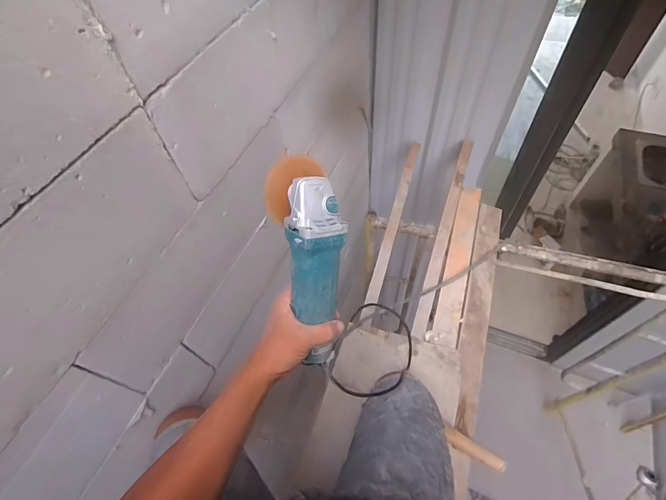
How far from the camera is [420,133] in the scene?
1.445 metres

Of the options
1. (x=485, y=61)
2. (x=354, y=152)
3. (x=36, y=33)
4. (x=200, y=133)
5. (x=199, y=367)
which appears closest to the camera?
(x=36, y=33)

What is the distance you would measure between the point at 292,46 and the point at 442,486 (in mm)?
892

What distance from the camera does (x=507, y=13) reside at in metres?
0.971

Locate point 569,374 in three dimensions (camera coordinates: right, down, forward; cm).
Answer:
(125.5, 66.2, 187.0)

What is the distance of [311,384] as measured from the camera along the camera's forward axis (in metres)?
1.752

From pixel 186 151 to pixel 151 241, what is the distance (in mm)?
154

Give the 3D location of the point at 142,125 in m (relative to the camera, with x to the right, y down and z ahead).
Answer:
(-0.258, -0.169, 0.478)

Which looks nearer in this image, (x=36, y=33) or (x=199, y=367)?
(x=36, y=33)

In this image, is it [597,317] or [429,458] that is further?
[597,317]

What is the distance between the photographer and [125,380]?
0.597 m

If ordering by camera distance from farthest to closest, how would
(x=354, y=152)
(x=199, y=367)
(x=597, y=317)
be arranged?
(x=597, y=317), (x=354, y=152), (x=199, y=367)

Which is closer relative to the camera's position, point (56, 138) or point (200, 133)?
point (56, 138)

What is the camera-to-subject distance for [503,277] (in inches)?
102.95

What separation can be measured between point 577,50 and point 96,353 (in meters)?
1.490

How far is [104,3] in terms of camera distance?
388mm

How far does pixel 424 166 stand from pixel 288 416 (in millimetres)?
1312

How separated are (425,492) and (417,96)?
124.4 centimetres

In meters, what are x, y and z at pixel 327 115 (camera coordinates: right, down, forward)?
(-0.017, -0.410, 1.070)

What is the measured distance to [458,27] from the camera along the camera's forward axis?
1.087m

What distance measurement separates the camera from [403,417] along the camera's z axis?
67.3cm

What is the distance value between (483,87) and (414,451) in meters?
1.134

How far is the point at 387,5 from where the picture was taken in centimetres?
113.0
